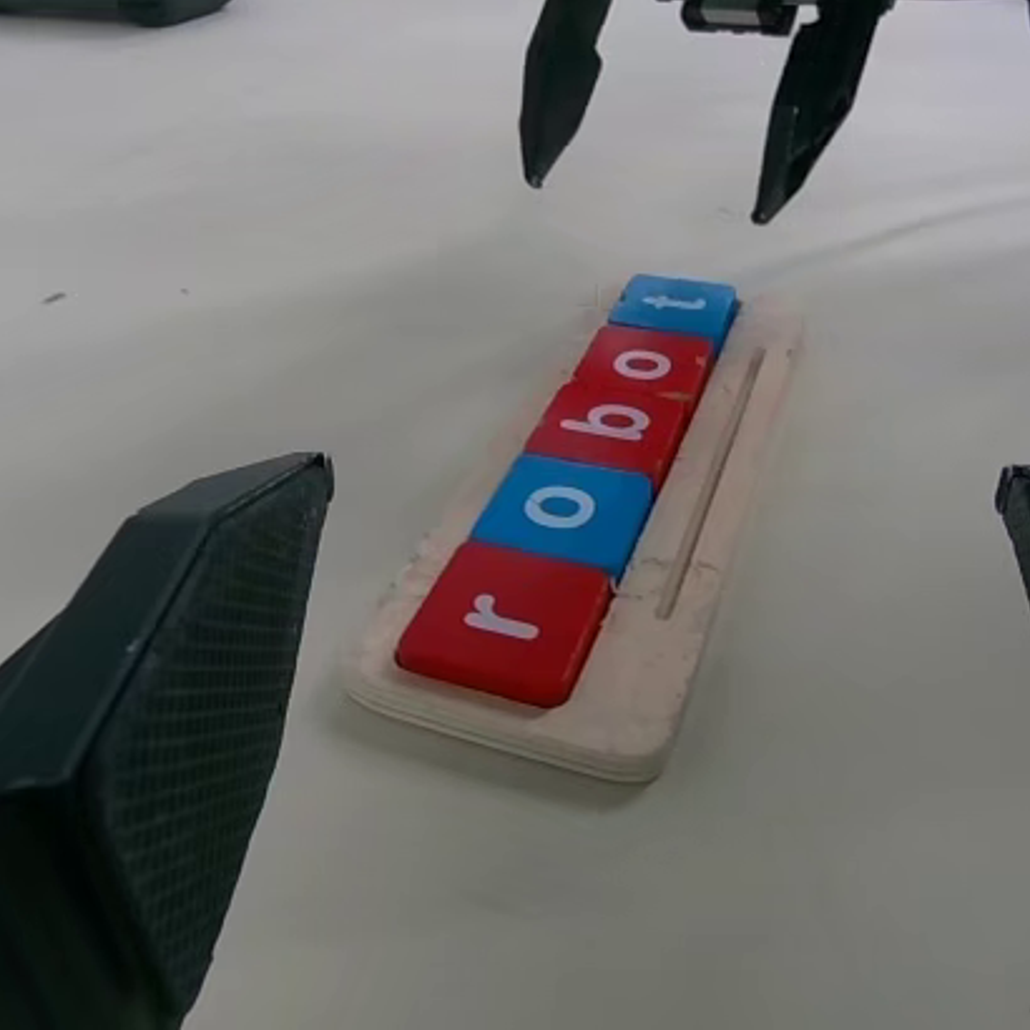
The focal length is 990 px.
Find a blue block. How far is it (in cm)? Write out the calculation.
Pixel: (556, 508)
Opposite edges: (499, 491), (642, 528)
Apparent span = sqrt((642 - 499)^2 + (528 - 491)^2) = 148 px
Actual span ≈ 3.1 cm
Distance = focal length * actual span / apparent span = 990 * 3.1 / 148 = 20.7 cm
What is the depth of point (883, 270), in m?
0.31
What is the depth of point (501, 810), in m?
0.16
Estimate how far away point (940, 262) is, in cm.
31.7
